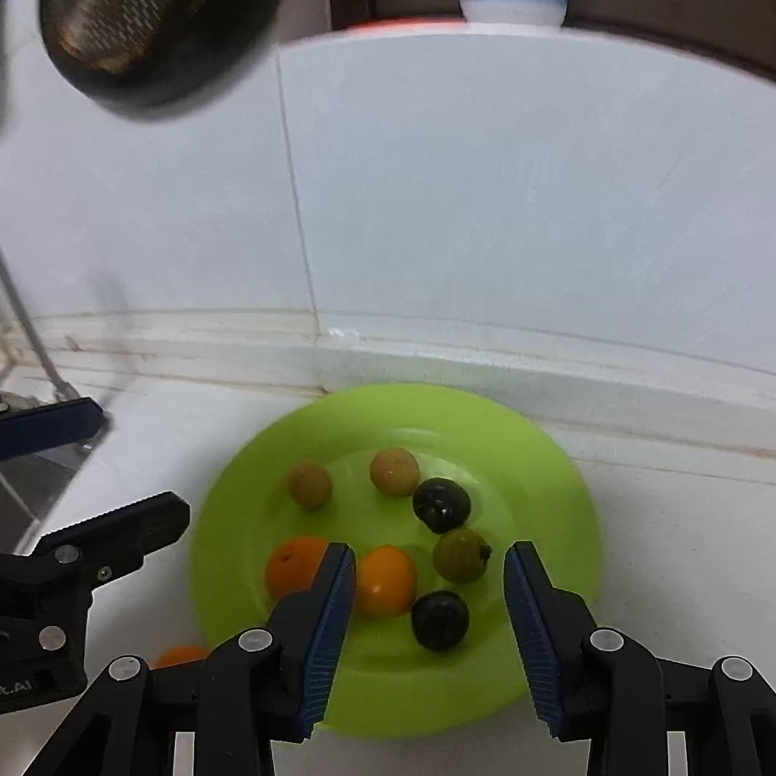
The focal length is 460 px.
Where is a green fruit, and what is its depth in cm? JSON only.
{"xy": [461, 555], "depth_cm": 20.7}
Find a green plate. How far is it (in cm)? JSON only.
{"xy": [392, 688], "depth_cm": 17.5}
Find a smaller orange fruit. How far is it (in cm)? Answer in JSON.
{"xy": [388, 582], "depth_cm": 19.5}
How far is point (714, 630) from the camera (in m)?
0.192
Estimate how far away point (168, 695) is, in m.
0.062
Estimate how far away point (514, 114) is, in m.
0.186
